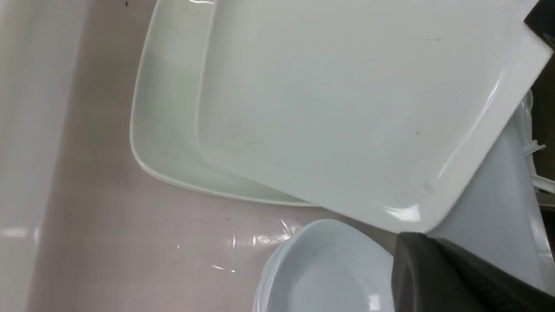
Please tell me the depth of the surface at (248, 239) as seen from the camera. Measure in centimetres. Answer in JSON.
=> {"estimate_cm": 36.6}
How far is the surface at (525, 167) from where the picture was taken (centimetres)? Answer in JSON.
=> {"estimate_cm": 31.5}
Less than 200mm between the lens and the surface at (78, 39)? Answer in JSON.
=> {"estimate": false}
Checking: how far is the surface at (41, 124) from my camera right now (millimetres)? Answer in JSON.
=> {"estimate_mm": 339}
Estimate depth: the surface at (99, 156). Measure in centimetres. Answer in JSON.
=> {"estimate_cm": 35.1}
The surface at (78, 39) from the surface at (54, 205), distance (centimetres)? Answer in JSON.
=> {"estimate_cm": 16.3}
